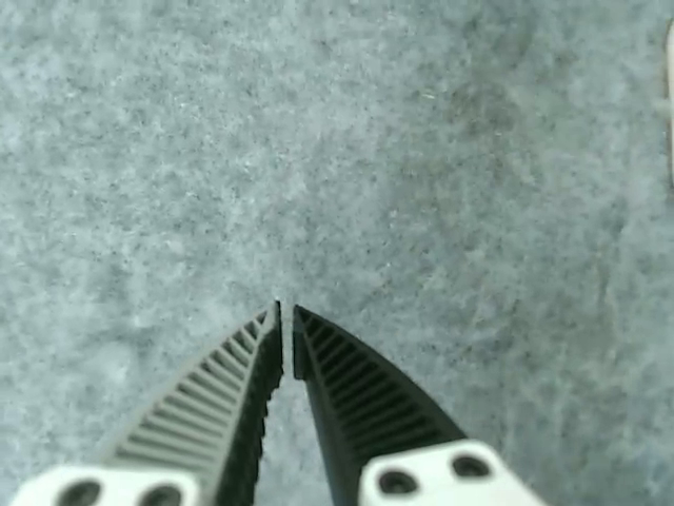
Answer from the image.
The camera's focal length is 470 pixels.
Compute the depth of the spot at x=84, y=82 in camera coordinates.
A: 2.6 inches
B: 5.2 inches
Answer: B: 5.2 inches
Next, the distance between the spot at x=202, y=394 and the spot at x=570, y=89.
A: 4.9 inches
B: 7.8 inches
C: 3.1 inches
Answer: A: 4.9 inches
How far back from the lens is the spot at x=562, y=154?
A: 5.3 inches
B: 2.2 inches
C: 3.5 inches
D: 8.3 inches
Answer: A: 5.3 inches
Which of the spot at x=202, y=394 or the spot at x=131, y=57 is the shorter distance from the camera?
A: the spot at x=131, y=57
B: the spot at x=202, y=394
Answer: B: the spot at x=202, y=394
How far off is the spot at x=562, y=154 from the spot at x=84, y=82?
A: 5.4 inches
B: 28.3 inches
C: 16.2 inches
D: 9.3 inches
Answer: A: 5.4 inches
